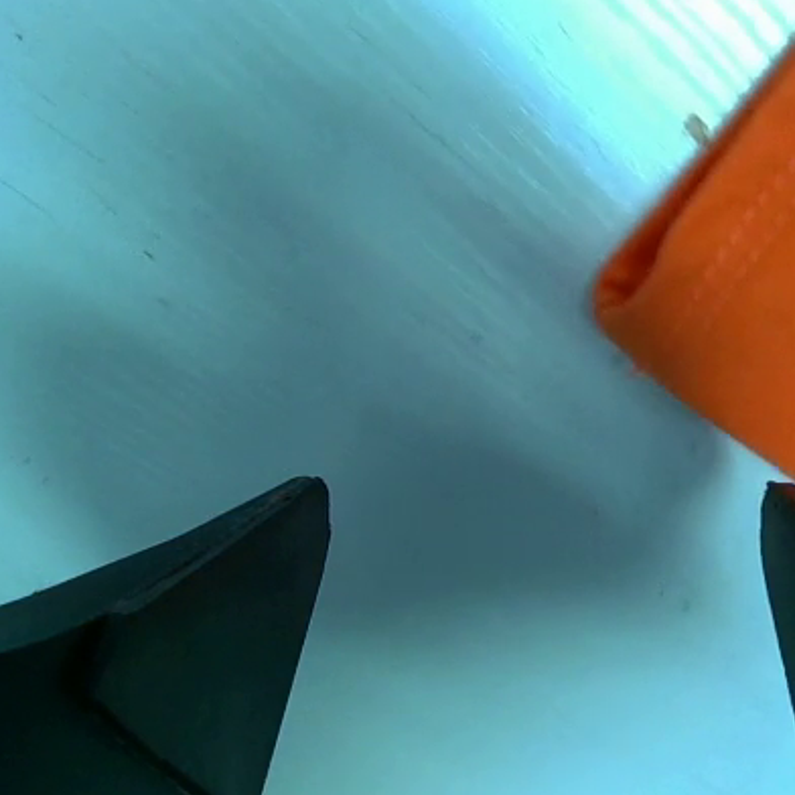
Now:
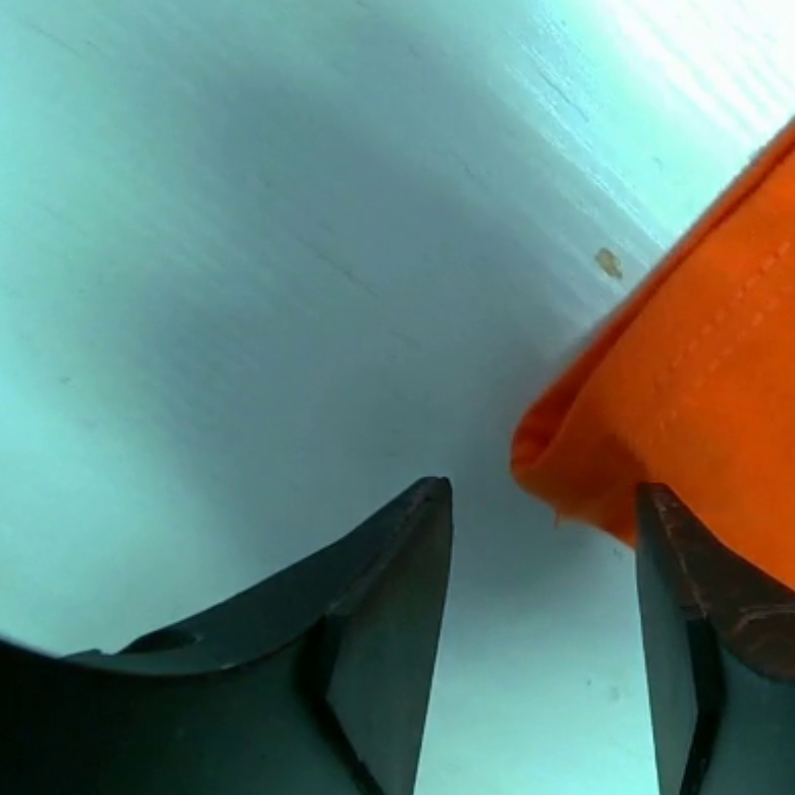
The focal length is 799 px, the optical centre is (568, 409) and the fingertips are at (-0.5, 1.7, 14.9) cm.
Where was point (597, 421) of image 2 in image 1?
[680, 267]
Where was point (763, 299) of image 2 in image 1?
out of view
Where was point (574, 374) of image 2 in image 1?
[657, 220]
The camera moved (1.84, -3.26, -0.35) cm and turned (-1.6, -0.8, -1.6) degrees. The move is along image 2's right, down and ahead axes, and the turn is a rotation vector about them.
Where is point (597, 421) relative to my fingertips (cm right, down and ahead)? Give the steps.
Same point in image 1: (680, 267)
Lens distortion: small
Without the rotation = (680, 267) rotated by (1.6, 0.8, 1.6) degrees = (696, 247)
Shift in y = 247 - 421 = -174 px
Pixels from centre = 247 - 409 = -162 px
Depth = (focal length * move down - pixels from centre * move ahead) / shift = (799 * (-3.26) - (-162) * (-0.35)) / (-174) = (-2604.74 - 56.7) / (-174) = -2661.44 / (-174) = 15.3 cm
Right of the camera = (x - centre x) * depth / focal length = (597 - 568) * 15.3 / 799 = 0.6 cm
Down from the camera = (y - centre y) * depth / focal length = (421 - 409) * 15.3 / 799 = 0.2 cm
Offset = (right, down, depth) - fingertips = (0.6, 0.2, 15.3) - (-0.5, 1.7, 14.9) = (1.1, -1.5, 0.4) cm
Would closing now pinch that exact spot? maybe
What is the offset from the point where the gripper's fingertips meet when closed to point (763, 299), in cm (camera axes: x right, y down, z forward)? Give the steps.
Same point in image 1: out of view, so can't triangulate
Depth: about 14.1 cm
Right of the camera = (x - centre x) * depth / focal length = (763 - 568) * 14.1 / 799 = 3.4 cm
Down from the camera = (y - centre y) * depth / focal length = (299 - 409) * 14.1 / 799 = -1.9 cm
Offset = (right, down, depth) - fingertips = (3.4, -1.9, 14.1) - (-0.5, 1.7, 14.9) = (3.9, -3.6, -0.8) cm
Would closing now pinch that exact spot? no
